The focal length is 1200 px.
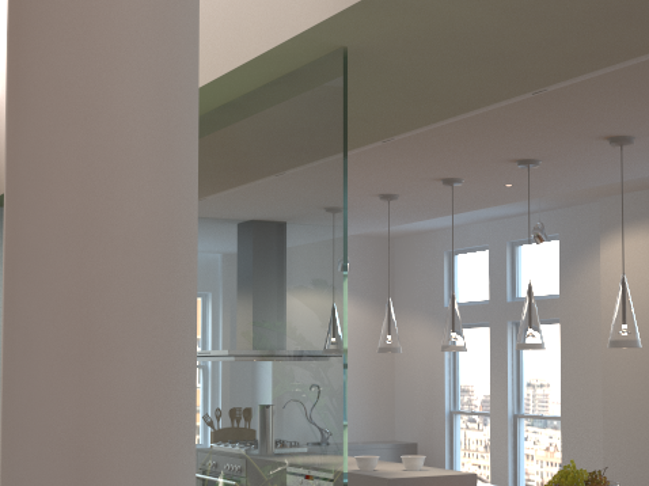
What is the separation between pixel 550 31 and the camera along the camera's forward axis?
294 centimetres

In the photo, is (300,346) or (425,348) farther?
(425,348)

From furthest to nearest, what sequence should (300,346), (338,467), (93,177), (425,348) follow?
(425,348) > (300,346) > (338,467) > (93,177)

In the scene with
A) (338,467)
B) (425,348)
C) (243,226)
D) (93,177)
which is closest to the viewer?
(93,177)

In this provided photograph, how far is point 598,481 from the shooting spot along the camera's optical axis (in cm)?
606

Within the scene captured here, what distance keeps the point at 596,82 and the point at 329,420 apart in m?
2.09

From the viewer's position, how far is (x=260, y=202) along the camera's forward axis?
3507mm

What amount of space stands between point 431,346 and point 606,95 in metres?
6.57

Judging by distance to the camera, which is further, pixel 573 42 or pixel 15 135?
pixel 573 42

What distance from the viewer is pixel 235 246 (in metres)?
3.65

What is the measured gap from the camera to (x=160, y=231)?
2.01m

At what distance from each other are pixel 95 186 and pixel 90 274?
143 mm

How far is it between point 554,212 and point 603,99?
4.84 metres

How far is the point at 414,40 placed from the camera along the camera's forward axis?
9.94 ft

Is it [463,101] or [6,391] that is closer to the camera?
[6,391]

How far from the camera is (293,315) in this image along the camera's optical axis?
3.27m

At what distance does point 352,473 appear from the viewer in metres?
7.01

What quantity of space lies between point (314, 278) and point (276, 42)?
24.3 inches

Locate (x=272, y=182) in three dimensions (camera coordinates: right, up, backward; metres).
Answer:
(-0.15, 0.17, -3.44)

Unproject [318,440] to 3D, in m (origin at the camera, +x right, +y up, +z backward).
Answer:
(-0.02, -0.51, -3.11)

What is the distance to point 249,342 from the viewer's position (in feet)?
11.6

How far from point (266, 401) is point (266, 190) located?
60 centimetres

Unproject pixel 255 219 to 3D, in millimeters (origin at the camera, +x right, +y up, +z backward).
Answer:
(-199, 68, -3527)
